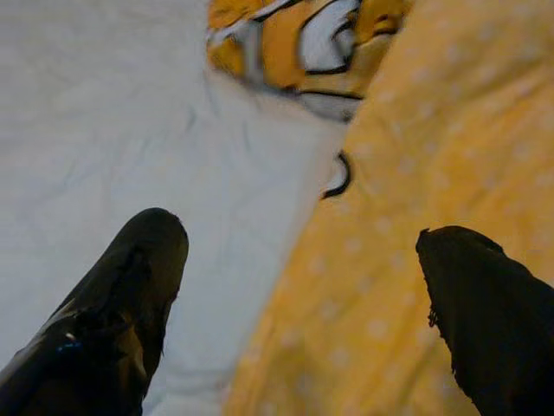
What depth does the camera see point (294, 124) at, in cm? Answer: Somewhere near 36 cm.
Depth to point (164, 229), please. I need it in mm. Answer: That's 90 mm.
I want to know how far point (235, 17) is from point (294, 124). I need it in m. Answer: Around 0.28 m.
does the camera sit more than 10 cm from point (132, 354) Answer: no
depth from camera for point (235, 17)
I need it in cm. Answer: It's roughly 54 cm from the lens.
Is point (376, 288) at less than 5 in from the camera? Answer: no
